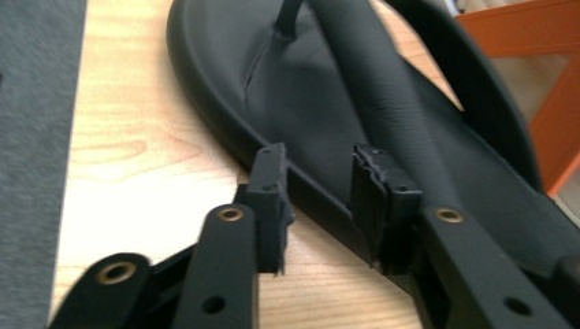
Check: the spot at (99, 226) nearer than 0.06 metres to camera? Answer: No.
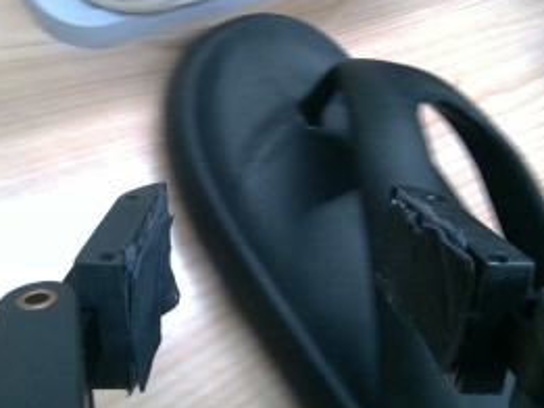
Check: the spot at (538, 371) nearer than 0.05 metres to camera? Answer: No.
